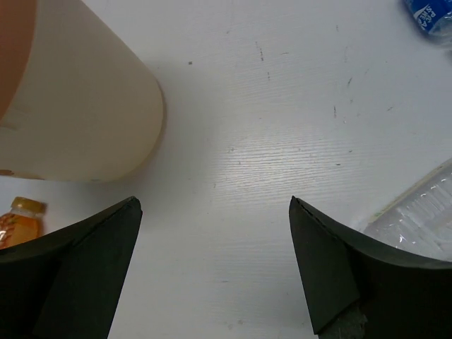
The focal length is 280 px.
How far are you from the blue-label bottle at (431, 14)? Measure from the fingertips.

13.5 in

